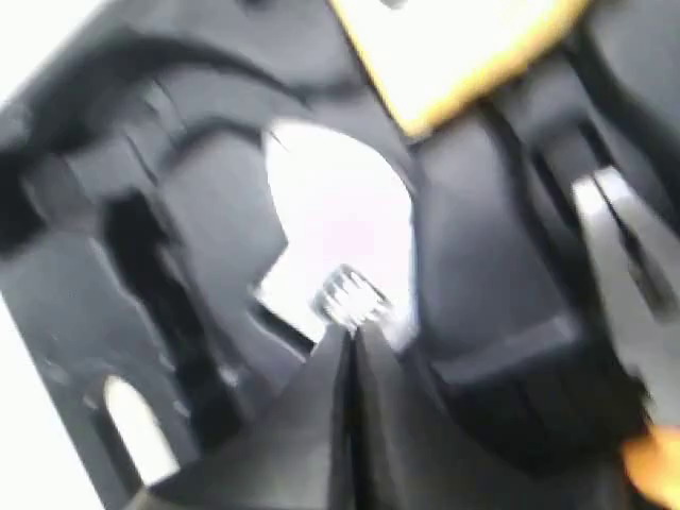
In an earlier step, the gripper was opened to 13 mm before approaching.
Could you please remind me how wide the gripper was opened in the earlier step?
13 mm
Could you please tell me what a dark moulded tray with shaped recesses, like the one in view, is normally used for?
Keeping items organised and in place
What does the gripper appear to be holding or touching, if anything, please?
A white object with a ribbed, silvery part
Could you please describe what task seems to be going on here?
The gripper seems to be picking up an item from its recess or putting it back.
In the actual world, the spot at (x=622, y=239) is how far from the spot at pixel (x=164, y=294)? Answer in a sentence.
I'd say 5.4 inches.
